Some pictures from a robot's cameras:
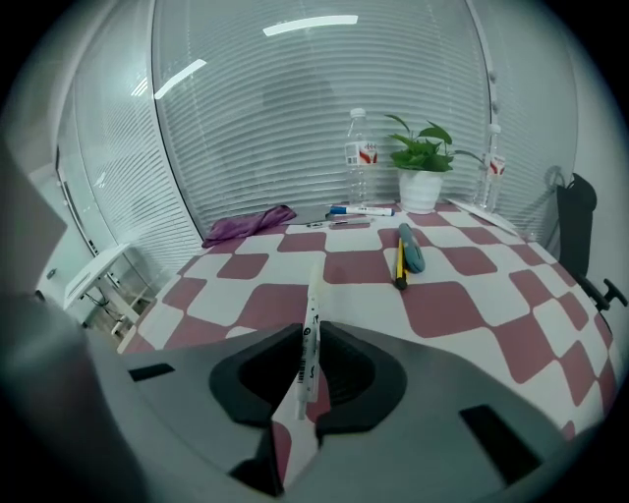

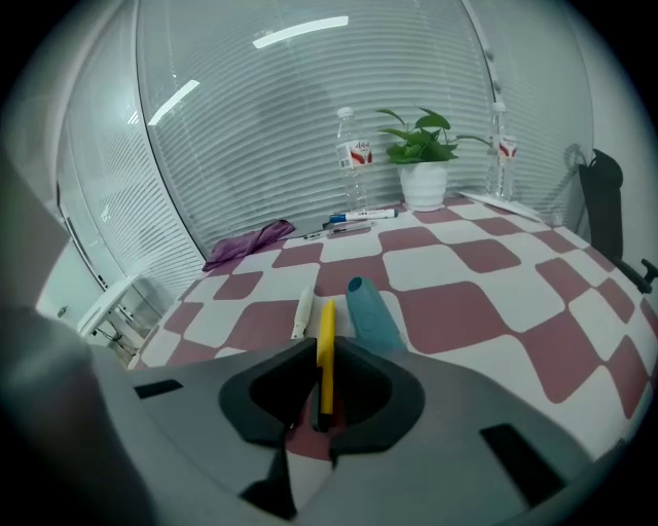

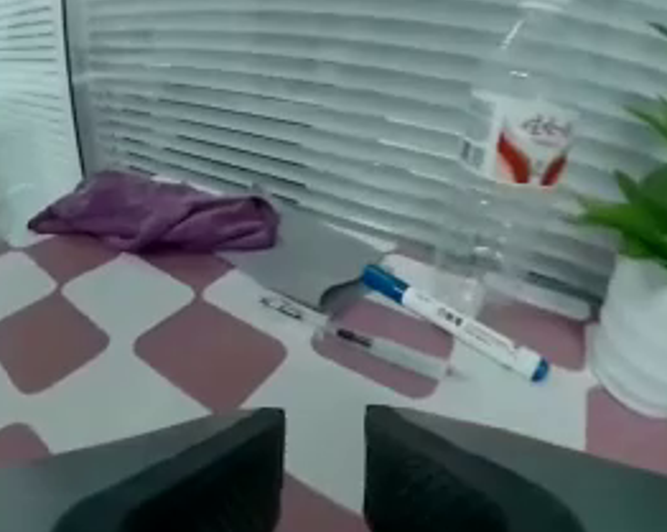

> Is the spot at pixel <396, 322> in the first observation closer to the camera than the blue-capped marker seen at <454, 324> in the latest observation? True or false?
true
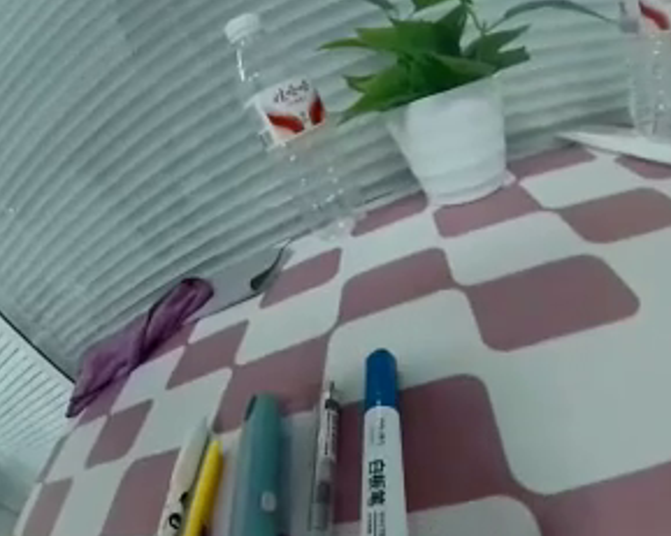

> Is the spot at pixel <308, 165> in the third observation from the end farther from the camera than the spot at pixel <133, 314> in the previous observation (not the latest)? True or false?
true
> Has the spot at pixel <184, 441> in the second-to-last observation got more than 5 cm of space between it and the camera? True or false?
true
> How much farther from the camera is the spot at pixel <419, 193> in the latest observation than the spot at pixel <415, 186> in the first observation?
13.4 cm
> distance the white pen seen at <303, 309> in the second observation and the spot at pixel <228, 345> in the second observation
9.1 cm
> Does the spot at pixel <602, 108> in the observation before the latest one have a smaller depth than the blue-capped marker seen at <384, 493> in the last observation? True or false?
false
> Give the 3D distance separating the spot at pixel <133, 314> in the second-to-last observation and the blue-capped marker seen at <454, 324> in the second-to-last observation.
21.9 cm
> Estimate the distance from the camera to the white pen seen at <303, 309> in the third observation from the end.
14.4 cm
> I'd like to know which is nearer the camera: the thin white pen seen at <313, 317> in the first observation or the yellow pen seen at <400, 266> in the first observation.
the thin white pen
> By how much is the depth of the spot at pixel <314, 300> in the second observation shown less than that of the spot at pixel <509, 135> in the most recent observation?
24.9 cm
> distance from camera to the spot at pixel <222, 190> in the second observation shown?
40.7 cm
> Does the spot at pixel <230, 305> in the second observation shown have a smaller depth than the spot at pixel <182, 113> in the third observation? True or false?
true
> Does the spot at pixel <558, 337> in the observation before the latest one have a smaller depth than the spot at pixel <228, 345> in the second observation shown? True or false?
false
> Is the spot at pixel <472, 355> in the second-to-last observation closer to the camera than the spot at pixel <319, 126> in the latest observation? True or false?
true
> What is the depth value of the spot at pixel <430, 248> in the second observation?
18.5 cm
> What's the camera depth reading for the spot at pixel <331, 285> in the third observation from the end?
17.7 cm
